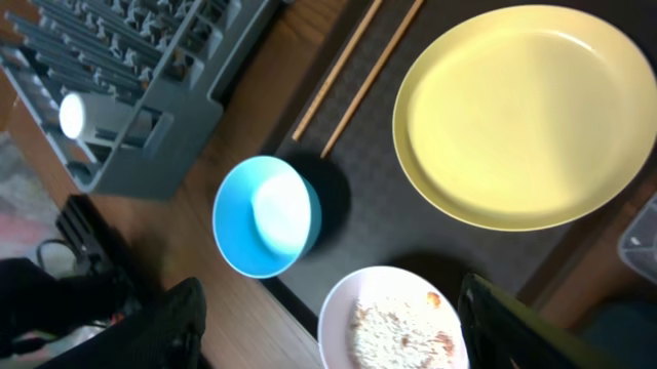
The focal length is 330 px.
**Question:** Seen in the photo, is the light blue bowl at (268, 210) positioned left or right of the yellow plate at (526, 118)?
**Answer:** left

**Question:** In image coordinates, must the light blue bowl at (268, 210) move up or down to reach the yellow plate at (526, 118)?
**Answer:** up

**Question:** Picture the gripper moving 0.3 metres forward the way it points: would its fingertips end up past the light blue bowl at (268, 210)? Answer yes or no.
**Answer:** yes

